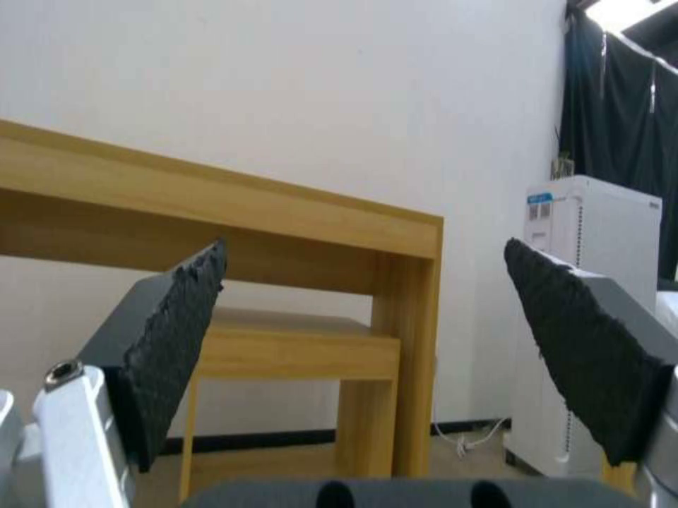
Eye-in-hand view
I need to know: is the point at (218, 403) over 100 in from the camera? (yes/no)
No

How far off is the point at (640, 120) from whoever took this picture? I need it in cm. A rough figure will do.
The depth is 228 cm.

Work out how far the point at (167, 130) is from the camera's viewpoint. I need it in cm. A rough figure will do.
The depth is 132 cm.

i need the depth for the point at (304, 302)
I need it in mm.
The point at (304, 302) sits about 1526 mm away.

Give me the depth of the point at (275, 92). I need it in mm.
About 1486 mm from the camera.

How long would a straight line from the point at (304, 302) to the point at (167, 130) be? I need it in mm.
It comes to 759 mm.

